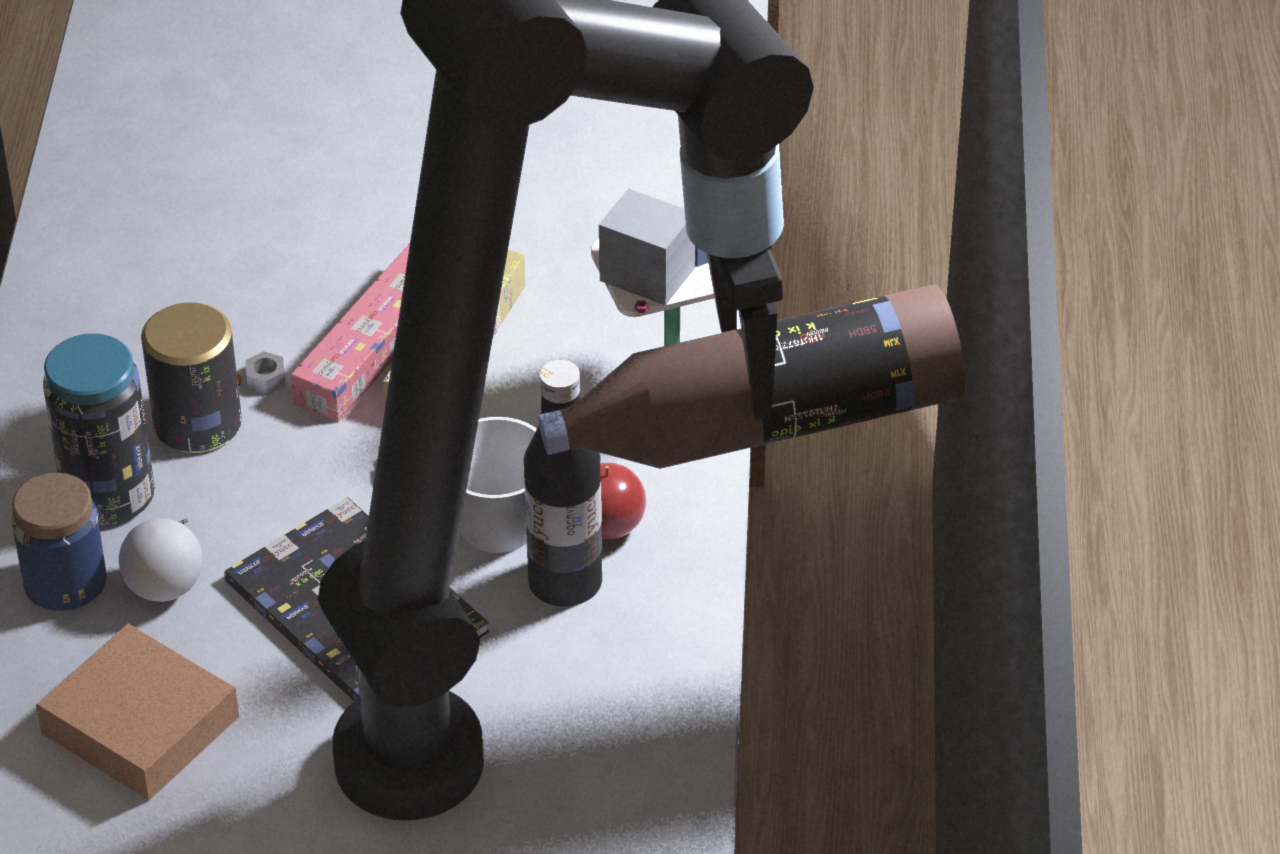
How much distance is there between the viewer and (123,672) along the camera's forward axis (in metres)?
2.798

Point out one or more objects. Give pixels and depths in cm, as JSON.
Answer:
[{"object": "jar", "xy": [100, 423], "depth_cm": 287.0}, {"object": "box", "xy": [353, 348], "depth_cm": 305.4}]

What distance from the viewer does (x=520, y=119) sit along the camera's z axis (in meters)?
2.322

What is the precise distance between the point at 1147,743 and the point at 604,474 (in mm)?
1177

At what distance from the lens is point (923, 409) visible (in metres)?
4.259

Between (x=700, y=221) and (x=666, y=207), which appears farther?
(x=666, y=207)

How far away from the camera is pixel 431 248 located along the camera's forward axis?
240.7cm

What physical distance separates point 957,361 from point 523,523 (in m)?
0.431

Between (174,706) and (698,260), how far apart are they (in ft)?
1.836

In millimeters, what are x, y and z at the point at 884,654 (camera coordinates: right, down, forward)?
(270, 251, 3989)

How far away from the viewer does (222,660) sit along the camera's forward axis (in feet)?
9.365

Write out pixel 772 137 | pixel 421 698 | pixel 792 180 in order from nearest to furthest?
pixel 772 137 → pixel 421 698 → pixel 792 180

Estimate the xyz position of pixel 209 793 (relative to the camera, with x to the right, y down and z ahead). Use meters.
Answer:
(-0.328, 0.280, 2.759)

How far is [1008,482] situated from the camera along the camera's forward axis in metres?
2.818

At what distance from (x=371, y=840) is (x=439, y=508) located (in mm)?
316

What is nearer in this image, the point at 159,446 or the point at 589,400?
the point at 589,400

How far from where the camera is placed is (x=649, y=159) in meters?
3.278

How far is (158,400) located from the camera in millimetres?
2982
